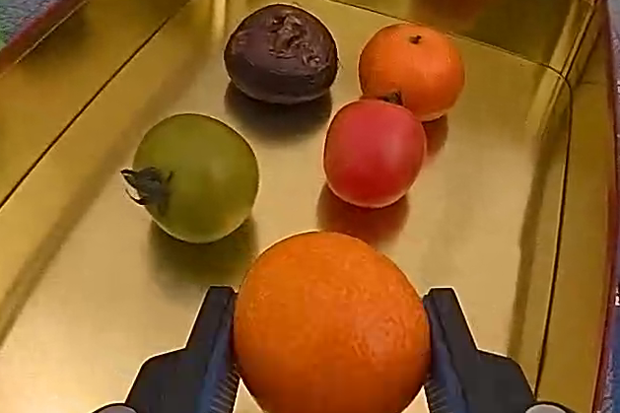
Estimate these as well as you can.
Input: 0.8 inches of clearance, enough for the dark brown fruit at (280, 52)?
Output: No
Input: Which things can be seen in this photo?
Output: A green tomato, a red tomato, a dark brown wrinkled fruit, two orange citrus fruits, a gold tray and black gripper jaws.
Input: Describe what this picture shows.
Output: A black gripper holds an orange fruit over a shiny gold tray containing a green tomato, a red tomato, a dark brown fruit and another orange fruit.
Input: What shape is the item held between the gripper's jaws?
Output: Round, like a ball
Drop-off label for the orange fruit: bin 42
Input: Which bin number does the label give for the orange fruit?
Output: Bin 42
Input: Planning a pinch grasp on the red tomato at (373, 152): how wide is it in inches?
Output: 1.2 inches
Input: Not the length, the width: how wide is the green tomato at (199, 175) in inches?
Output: 1.5 inches
